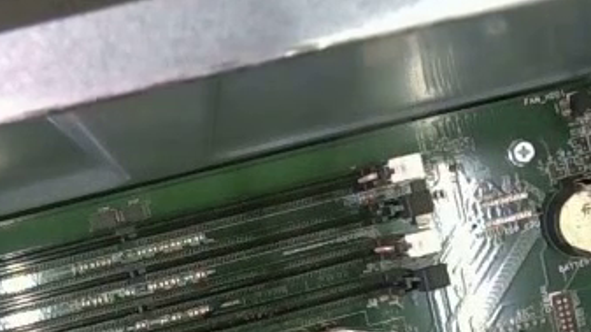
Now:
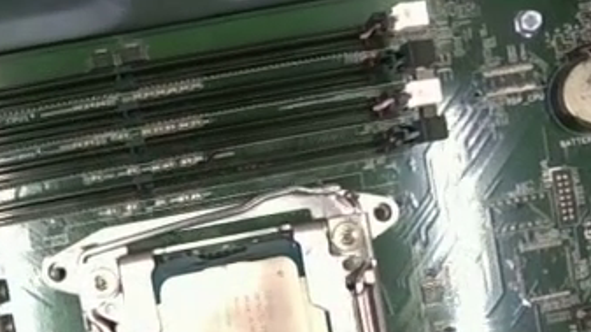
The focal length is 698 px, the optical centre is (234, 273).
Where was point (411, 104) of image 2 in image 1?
[412, 253]
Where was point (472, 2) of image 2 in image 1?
[465, 136]
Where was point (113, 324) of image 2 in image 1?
out of view
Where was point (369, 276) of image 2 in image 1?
out of view
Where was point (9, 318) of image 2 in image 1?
out of view
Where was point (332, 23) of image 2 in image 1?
[329, 169]
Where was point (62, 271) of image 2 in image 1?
out of view
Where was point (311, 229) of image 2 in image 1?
out of view
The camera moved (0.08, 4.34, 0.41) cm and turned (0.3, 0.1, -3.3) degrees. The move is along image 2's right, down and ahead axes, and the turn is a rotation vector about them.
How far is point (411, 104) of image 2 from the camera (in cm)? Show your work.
In image 1: (412, 253)
Lens distortion: small
Without the rotation = (412, 253) rotated by (-0.3, -0.1, 3.3) degrees = (411, 267)
Parallax in y = 267 − 104 = 163 px
Pixels from centre = 267 − 273 = -6 px
Depth = (focal length × move down − pixels from centre × move ahead) ÷ parallax = (698 × 4.34 − (-6) × 0.41) ÷ 163 = (3029.32 − (-2.46)) ÷ 163 = 3031.78 ÷ 163 = 18.6 cm
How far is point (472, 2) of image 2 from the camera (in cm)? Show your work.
In image 1: (465, 136)
Lens distortion: small
Without the rotation = (465, 136) rotated by (-0.3, -0.1, 3.3) degrees = (471, 153)
Parallax in y = 153 − 2 = 151 px
Pixels from centre = 153 − 273 = -120 px
Depth = (focal length × move down − pixels from centre × move ahead) ÷ parallax = (698 × 4.34 − (-120) × 0.41) ÷ 151 = (3029.32 − (-49.2)) ÷ 151 = 3078.52 ÷ 151 = 20.4 cm
